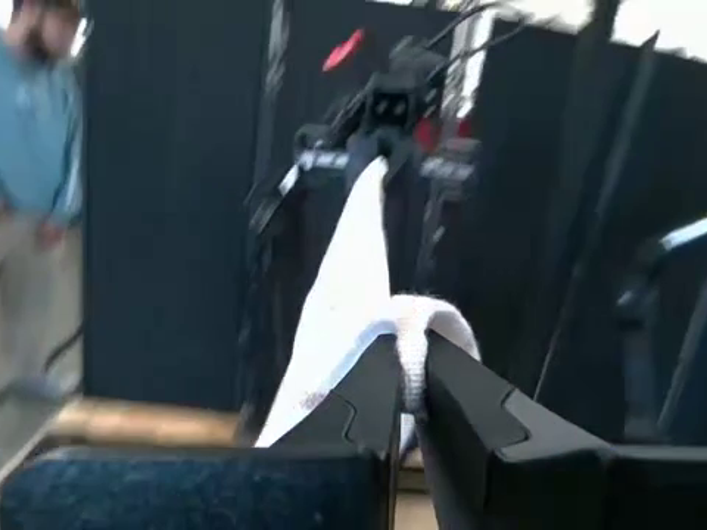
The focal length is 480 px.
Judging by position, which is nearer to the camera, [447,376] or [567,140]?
[447,376]

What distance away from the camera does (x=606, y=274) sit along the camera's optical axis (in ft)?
2.899

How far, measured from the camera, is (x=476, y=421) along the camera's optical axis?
6.5cm

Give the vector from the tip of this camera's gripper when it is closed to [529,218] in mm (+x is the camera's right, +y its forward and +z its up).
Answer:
(308, 751, 105)

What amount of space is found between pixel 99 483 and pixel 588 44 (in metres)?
0.954

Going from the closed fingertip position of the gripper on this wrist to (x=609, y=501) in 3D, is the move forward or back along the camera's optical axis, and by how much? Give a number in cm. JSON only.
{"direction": "back", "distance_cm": 7.4}

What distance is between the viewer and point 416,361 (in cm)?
9.0

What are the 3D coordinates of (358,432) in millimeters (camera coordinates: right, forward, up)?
(1, 61, -21)

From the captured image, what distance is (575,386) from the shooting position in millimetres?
930

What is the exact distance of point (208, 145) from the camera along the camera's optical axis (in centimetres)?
81.8

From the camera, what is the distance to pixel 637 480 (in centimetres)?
3.4

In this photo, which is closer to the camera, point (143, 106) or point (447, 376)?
point (447, 376)

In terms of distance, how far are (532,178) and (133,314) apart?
30.29 inches

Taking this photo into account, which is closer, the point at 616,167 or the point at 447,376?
the point at 447,376

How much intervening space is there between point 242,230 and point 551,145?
56.7 centimetres

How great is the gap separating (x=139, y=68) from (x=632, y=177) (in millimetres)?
876

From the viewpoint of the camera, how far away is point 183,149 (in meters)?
0.821

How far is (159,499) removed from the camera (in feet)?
0.115

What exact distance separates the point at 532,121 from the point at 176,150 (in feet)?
2.024

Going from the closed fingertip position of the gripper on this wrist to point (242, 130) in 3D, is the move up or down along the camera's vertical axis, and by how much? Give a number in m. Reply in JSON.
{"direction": "up", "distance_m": 0.247}

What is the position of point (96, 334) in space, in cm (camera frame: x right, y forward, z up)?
(-48.0, 90.1, -13.1)

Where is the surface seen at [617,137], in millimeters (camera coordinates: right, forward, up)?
(471, 831, 227)

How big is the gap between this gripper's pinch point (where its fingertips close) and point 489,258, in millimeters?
805

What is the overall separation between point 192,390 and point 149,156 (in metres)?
0.442

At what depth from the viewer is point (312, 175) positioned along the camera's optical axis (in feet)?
1.635
